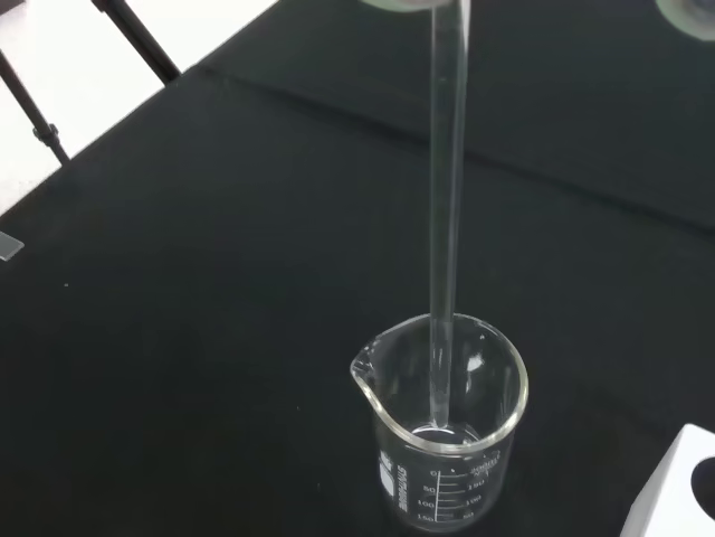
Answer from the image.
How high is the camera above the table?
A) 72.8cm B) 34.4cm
B
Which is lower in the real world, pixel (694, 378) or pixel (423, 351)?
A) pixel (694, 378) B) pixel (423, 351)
A
